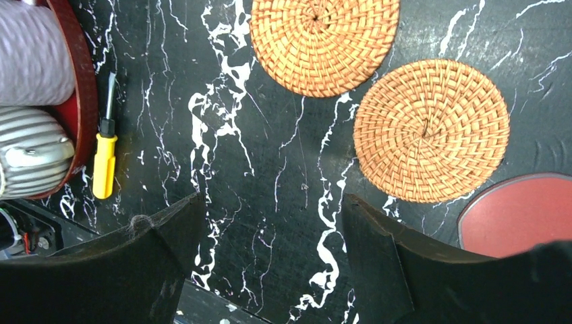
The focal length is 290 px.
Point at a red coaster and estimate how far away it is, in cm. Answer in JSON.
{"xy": [519, 212], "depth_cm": 19.5}
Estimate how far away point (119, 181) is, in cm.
33.6
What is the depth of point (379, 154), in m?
0.214
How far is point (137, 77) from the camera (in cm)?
28.5
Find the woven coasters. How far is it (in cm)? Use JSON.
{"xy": [324, 37], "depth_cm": 20.6}
